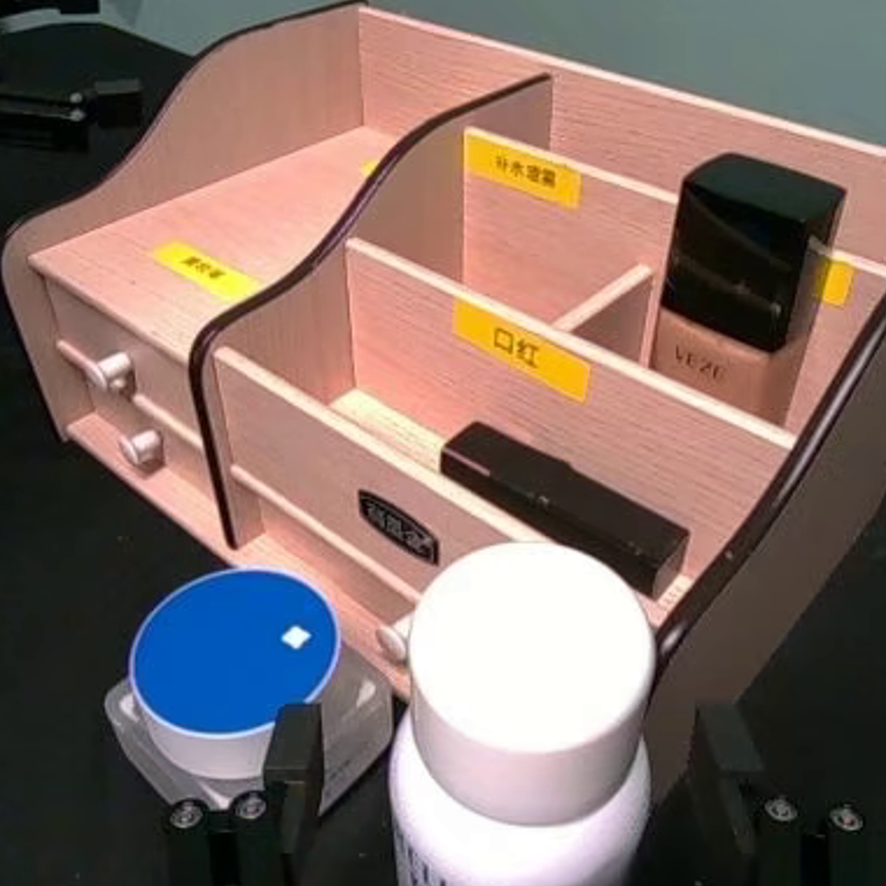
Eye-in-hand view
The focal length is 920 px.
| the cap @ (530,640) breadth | 33 millimetres |
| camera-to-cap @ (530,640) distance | 132 millimetres |
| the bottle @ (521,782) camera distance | 125 millimetres |
